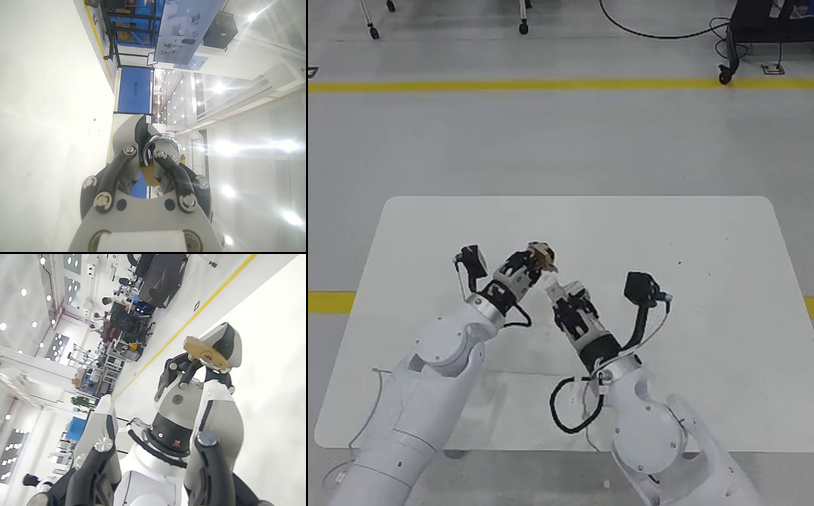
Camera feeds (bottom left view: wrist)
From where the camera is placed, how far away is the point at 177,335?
118.55 inches

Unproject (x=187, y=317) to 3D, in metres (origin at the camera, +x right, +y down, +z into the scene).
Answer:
(0.507, -0.925, 2.867)

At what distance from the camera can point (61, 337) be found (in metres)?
5.892

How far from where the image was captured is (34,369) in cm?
445.6

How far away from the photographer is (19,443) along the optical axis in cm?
524.8

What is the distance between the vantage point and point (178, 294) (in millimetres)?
3745

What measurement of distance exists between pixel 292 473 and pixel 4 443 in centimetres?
686.3

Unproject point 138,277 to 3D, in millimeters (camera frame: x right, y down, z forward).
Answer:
(-298, -2093, 3968)

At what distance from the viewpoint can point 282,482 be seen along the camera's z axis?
0.261m

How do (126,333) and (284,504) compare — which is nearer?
(284,504)

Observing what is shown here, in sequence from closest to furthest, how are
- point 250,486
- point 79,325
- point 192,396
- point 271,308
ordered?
1. point 192,396
2. point 250,486
3. point 271,308
4. point 79,325

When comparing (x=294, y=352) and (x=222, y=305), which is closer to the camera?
(x=294, y=352)

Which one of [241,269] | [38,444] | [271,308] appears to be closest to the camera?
[271,308]

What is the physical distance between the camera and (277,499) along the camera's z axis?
255 mm

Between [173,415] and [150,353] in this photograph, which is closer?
[173,415]

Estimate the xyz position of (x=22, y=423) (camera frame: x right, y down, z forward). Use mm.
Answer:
(-3997, 1319, 5404)

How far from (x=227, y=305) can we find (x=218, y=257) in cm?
109.9

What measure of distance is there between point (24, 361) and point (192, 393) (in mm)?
5144

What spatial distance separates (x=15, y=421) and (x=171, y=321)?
17.592 ft

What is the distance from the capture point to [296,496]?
0.235 metres

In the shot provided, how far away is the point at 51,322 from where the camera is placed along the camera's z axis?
19.187 feet

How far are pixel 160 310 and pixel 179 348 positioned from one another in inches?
98.63

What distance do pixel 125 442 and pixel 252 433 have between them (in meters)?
2.114
